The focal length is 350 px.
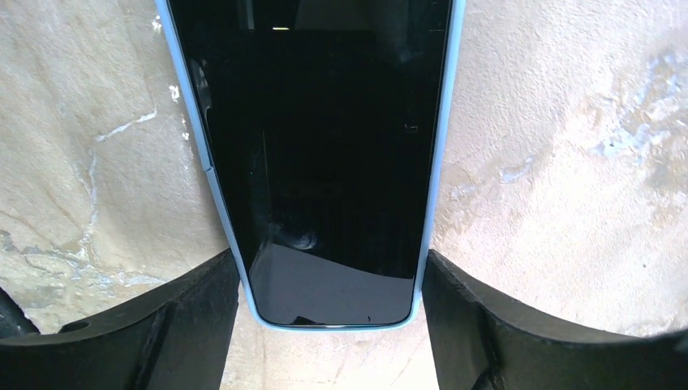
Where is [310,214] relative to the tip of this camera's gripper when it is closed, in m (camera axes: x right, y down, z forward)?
(-0.006, -0.018, -0.019)

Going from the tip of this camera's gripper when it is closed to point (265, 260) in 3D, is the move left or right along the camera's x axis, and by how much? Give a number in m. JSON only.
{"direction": "left", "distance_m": 0.026}

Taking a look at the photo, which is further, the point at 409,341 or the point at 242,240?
the point at 409,341

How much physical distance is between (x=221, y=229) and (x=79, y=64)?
71 millimetres

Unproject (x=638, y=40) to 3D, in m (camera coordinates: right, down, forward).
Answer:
(0.101, -0.055, 0.120)

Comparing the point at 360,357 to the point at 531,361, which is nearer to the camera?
the point at 531,361

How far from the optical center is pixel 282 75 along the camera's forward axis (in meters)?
0.102

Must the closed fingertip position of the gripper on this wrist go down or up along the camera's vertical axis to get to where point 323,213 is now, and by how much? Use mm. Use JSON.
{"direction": "up", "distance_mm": 19}

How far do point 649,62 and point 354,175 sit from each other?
0.115 metres

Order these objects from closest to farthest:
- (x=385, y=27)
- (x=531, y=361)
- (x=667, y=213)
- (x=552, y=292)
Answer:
(x=531, y=361) → (x=385, y=27) → (x=667, y=213) → (x=552, y=292)

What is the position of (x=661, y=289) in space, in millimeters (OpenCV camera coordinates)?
(199, 58, 220)

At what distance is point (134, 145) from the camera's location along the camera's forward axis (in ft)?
0.379

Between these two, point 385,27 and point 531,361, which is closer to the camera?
point 531,361

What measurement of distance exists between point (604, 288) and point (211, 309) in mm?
223

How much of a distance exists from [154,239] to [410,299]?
11.0 centimetres

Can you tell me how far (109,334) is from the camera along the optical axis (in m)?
0.065

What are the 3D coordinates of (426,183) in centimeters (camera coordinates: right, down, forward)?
(2.8, -0.5, 12.5)

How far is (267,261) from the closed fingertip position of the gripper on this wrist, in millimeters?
26

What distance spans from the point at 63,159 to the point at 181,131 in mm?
40

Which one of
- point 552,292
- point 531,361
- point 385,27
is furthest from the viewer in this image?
point 552,292

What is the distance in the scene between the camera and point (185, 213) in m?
0.134

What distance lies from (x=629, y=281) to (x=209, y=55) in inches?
9.95

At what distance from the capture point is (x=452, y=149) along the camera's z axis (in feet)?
0.443

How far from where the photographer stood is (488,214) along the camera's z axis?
0.159 m

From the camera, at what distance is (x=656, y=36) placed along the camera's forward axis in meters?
0.121

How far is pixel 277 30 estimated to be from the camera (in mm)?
96

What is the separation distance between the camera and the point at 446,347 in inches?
4.19
